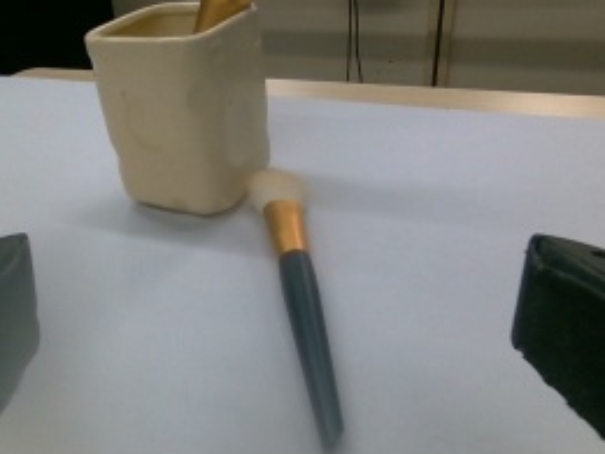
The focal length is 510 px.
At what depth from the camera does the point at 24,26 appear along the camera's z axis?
108.1 cm

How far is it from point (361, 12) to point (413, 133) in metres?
1.200

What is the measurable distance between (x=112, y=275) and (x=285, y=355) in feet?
0.355

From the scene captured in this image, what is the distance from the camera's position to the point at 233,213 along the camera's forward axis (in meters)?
0.307

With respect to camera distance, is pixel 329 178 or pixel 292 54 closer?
pixel 329 178

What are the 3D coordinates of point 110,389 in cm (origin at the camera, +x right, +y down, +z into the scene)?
(-7.9, 6.8, 20.1)

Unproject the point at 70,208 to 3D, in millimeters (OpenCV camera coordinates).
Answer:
(-154, -12, 320)

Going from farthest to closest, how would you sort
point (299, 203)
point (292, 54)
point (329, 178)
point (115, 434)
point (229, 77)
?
point (292, 54) > point (329, 178) > point (299, 203) > point (229, 77) > point (115, 434)

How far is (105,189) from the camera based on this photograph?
13.27 inches

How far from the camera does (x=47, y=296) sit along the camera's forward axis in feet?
0.815

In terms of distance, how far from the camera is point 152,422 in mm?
189

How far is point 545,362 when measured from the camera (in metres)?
0.088

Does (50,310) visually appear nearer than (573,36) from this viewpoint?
Yes

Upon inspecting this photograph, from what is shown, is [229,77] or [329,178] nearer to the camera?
[229,77]

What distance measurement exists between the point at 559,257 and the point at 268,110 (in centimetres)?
37.9

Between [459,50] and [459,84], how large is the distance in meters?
0.100

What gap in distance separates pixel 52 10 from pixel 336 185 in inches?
44.64

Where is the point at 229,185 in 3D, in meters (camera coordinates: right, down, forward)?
(-0.043, -0.024, 0.292)

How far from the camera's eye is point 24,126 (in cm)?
44.3

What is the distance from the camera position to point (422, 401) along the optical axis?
0.195 meters

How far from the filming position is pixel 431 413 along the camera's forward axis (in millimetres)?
191

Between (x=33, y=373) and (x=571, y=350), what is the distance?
206mm

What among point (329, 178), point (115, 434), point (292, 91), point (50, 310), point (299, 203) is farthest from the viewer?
point (292, 91)
